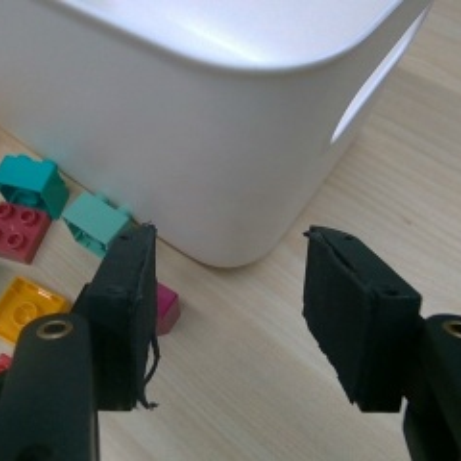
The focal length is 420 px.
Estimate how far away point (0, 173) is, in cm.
23.2
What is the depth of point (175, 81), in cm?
11.6
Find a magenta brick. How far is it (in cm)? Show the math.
Location: (10, 239)
Endpoints: (1, 257), (26, 205)
Size in pixels = sqrt((26 - 1)^2 + (257 - 205)^2) = 58 px
Physical size: about 3.2 cm
Depth = focal length * physical size / size in pixels = 420 * 3.2 / 58 = 23.2 cm
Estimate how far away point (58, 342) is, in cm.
6.4
